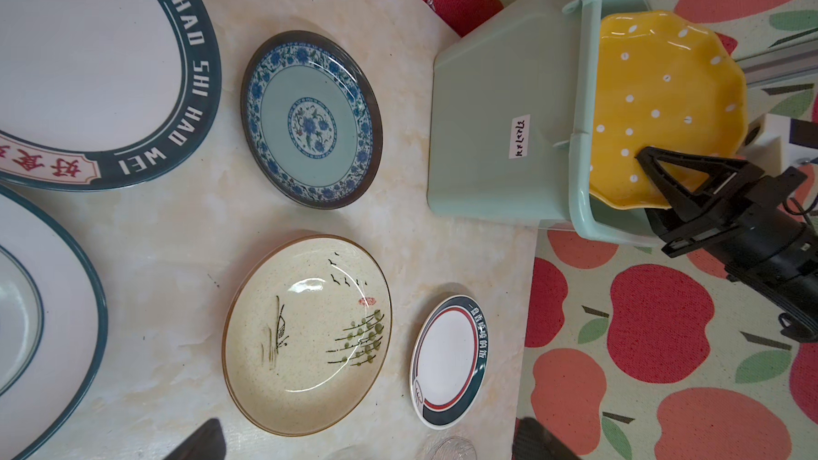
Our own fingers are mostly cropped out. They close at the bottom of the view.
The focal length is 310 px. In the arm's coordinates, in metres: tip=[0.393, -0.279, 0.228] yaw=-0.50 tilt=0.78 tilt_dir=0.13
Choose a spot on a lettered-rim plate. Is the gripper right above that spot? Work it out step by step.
Lettered-rim plate: pixel (440, 416)
Spot straight below the gripper: (209, 312)
Gap right in the image ≈ 0.299 m
Gap up in the image ≈ -0.180 m
Image right, in the arm's axes = (cos(yaw), sin(yaw)) = (cos(-0.50), sin(-0.50)) = (0.878, -0.479)
Image up, in the arm's axes = (-sin(yaw), cos(yaw)) = (0.479, 0.878)
Move = gap right × image right + gap up × image up = 0.299 × (0.878, -0.479) + (-0.180) × (0.479, 0.878) = (0.176, -0.301) m
New position = tip + move = (0.393, -0.279) + (0.176, -0.301) = (0.569, -0.580) m
Length of the move = √(0.176² + (-0.301)²) = 0.349 m
Lined up (within 0.02 m)? 0.349 ≥ 0.02, so no
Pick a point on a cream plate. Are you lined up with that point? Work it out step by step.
Cream plate: pixel (306, 341)
Spot straight below the gripper: (209, 312)
Gap right in the image ≈ 0.088 m
Gap up in the image ≈ -0.038 m
Image right, in the arm's axes = (cos(yaw), sin(yaw)) = (cos(-0.50), sin(-0.50)) = (0.878, -0.479)
Image up, in the arm's axes = (-sin(yaw), cos(yaw)) = (0.479, 0.878)
Move = gap right × image right + gap up × image up = 0.088 × (0.878, -0.479) + (-0.038) × (0.479, 0.878) = (0.059, -0.076) m
New position = tip + move = (0.393, -0.279) + (0.059, -0.076) = (0.452, -0.355) m
Length of the move = √(0.059² + (-0.076)²) = 0.096 m
Lined up (within 0.02 m)? 0.096 ≥ 0.02, so no
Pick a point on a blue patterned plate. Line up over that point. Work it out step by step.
Blue patterned plate: pixel (309, 106)
Spot straight below the gripper: (209, 312)
Gap right in the image ≈ 0.091 m
Gap up in the image ≈ 0.182 m
Image right, in the arm's axes = (cos(yaw), sin(yaw)) = (cos(-0.50), sin(-0.50)) = (0.878, -0.479)
Image up, in the arm's axes = (-sin(yaw), cos(yaw)) = (0.479, 0.878)
Move = gap right × image right + gap up × image up = 0.091 × (0.878, -0.479) + 0.182 × (0.479, 0.878) = (0.167, 0.116) m
New position = tip + move = (0.393, -0.279) + (0.167, 0.116) = (0.560, -0.163) m
Length of the move = √(0.167² + 0.116²) = 0.203 m
Lined up already (within 0.02 m)? 0.203 ≥ 0.02, so no
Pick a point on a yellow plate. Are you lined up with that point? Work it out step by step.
Yellow plate: pixel (669, 100)
Spot straight below the gripper: (209, 312)
Gap right in the image ≈ 0.394 m
Gap up in the image ≈ 0.195 m
Image right, in the arm's axes = (cos(yaw), sin(yaw)) = (cos(-0.50), sin(-0.50)) = (0.878, -0.479)
Image up, in the arm's axes = (-sin(yaw), cos(yaw)) = (0.479, 0.878)
Move = gap right × image right + gap up × image up = 0.394 × (0.878, -0.479) + 0.195 × (0.479, 0.878) = (0.439, -0.018) m
New position = tip + move = (0.393, -0.279) + (0.439, -0.018) = (0.832, -0.297) m
Length of the move = √(0.439² + (-0.018)²) = 0.439 m
Lined up (within 0.02 m)? 0.439 ≥ 0.02, so no
